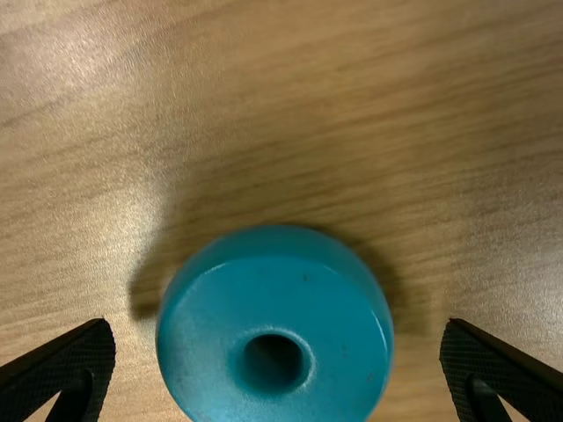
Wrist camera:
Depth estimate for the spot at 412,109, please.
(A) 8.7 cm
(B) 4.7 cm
(A) 8.7 cm
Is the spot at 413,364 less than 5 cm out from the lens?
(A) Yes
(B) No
(B) No
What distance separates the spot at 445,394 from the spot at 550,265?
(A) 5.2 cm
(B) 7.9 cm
(A) 5.2 cm
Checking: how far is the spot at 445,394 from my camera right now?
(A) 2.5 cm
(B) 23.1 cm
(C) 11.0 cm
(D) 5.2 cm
(C) 11.0 cm
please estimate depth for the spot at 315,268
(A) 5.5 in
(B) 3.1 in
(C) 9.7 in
(B) 3.1 in
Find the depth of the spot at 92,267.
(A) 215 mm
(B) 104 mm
(B) 104 mm
